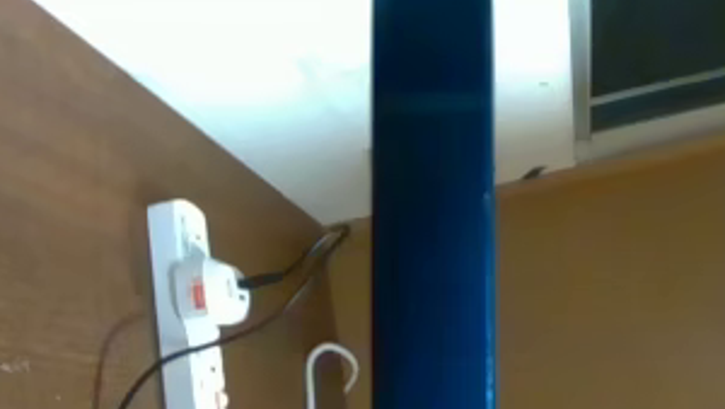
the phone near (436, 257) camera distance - 7 centimetres
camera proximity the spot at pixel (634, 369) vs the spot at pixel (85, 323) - The spot at pixel (85, 323)
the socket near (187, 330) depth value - 60 centimetres
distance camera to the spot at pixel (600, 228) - 100 centimetres
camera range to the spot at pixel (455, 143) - 7 centimetres
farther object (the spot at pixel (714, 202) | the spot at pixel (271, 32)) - The spot at pixel (714, 202)
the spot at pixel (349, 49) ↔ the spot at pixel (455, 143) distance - 61 centimetres
